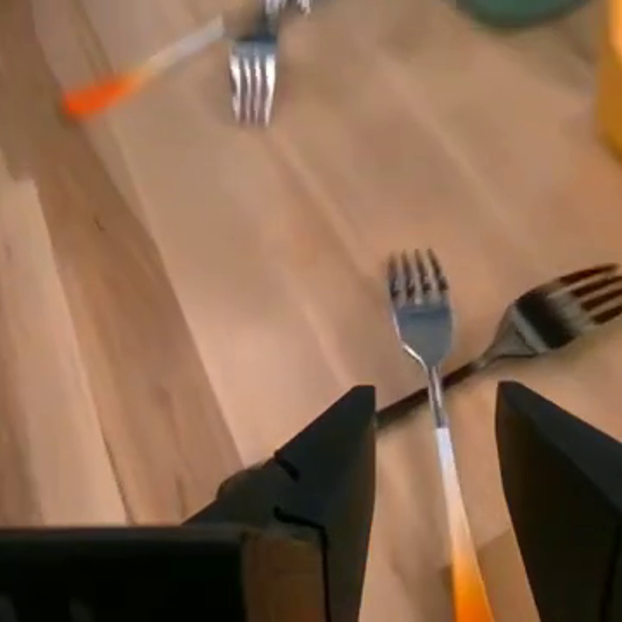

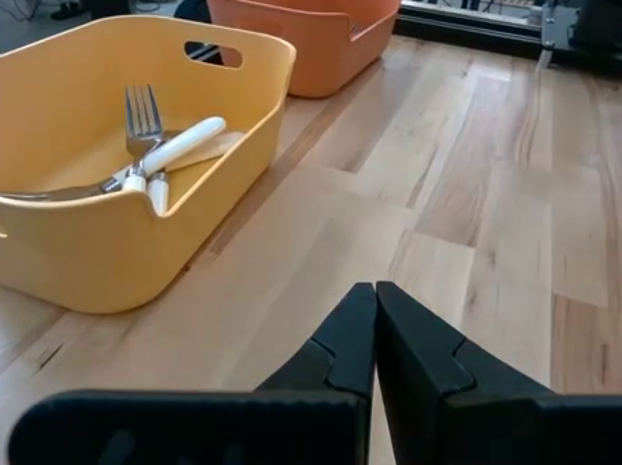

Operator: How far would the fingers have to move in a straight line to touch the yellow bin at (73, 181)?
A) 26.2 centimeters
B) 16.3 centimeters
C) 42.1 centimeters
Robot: A
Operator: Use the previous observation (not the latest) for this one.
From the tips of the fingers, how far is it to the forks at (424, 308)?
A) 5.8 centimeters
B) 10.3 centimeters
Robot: B
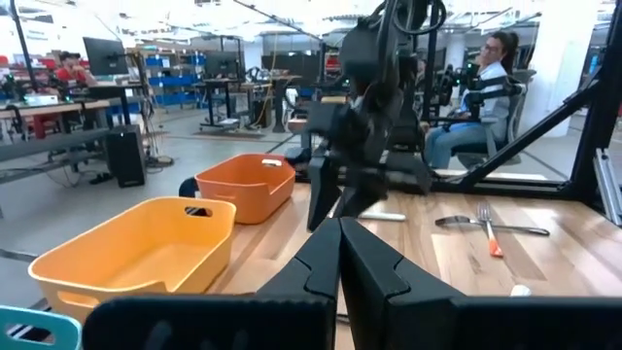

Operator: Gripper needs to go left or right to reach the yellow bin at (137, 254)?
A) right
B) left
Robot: B
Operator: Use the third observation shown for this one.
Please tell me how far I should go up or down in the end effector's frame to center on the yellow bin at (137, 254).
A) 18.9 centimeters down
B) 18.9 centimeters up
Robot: A
